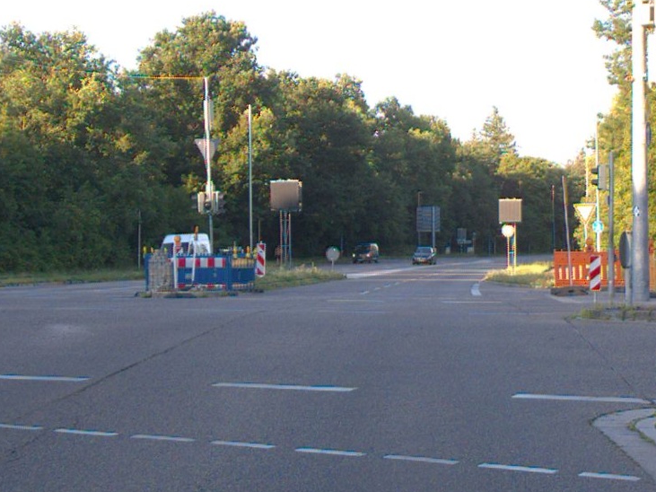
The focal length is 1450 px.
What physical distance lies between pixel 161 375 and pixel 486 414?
15.5 ft

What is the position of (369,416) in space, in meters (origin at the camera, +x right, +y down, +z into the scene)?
(0.34, 1.33, 11.89)

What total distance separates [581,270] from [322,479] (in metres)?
30.8

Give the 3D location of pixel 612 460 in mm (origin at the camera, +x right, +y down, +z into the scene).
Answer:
(1880, 1347, 9491)

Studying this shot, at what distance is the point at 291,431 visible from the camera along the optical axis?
36.4 ft

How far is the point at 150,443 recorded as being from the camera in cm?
1046

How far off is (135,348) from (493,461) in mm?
10157

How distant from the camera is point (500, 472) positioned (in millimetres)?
9038

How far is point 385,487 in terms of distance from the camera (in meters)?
8.59

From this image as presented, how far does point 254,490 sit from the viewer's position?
8.50 m

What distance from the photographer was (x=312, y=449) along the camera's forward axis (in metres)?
10.1

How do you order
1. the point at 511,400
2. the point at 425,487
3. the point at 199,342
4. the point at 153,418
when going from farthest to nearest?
the point at 199,342, the point at 511,400, the point at 153,418, the point at 425,487

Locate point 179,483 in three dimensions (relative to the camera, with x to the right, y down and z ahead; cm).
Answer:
(-88, 136, 879)

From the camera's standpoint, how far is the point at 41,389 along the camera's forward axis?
1433 centimetres

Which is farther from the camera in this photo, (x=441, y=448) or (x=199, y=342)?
(x=199, y=342)

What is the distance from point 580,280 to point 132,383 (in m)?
25.7

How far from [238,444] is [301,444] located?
0.46 m

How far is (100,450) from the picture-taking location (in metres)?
10.1

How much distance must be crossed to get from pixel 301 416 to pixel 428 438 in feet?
5.52

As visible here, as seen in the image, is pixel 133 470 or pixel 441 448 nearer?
pixel 133 470

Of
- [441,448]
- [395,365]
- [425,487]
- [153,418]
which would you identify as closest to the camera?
[425,487]

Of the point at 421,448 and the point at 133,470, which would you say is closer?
the point at 133,470

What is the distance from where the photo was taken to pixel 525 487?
8.57 meters
